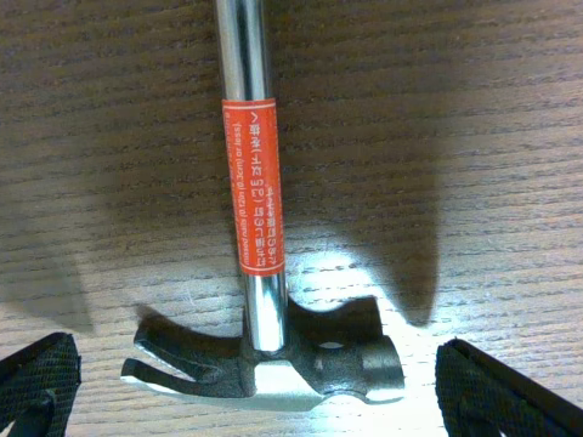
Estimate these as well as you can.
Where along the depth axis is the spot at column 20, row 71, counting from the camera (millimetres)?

74 mm

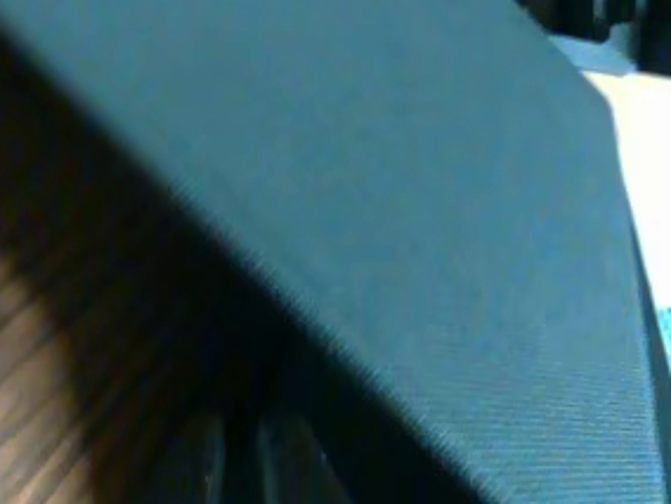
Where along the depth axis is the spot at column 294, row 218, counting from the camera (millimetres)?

92 mm

